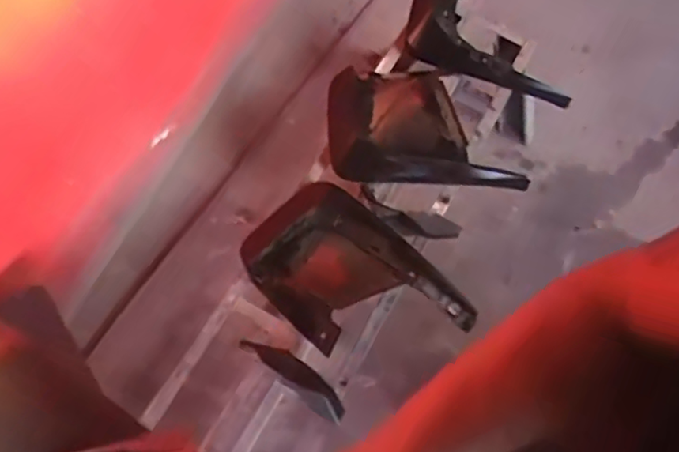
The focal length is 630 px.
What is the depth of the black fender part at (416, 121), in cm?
118.2
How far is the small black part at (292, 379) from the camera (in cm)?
103.8
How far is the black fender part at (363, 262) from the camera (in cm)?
108.3
